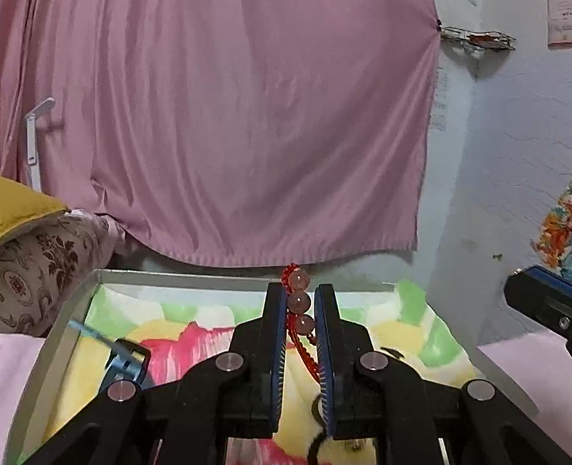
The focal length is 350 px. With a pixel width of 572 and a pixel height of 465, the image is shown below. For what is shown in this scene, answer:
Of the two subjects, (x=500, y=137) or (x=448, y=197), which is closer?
(x=500, y=137)

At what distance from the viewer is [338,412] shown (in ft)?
0.218

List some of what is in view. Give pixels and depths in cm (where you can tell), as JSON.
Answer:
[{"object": "black cord bracelet", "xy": [342, 463]}, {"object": "grey tray", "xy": [45, 355], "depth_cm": 18.9}, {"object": "pink curtain", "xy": [192, 67], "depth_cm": 107.7}, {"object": "blue clip", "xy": [124, 358]}]

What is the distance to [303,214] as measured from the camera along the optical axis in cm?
133.1

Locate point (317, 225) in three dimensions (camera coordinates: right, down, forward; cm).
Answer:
(12.3, -2.8, 134.5)

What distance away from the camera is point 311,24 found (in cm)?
106.5

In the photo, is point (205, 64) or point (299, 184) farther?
point (299, 184)

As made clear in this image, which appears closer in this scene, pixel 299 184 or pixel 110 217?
pixel 110 217

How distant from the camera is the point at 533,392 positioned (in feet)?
0.832

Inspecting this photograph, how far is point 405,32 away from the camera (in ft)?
3.671

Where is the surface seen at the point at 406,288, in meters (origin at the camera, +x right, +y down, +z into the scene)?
(0.138, 0.066, 0.383)

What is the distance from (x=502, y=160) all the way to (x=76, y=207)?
1.641m

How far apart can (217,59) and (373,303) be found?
1016mm

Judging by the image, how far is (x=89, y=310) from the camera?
0.285 meters

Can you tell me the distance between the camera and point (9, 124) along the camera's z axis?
954mm

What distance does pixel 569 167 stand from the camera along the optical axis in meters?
0.824

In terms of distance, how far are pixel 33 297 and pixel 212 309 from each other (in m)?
0.434

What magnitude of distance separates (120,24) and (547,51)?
152.7 cm
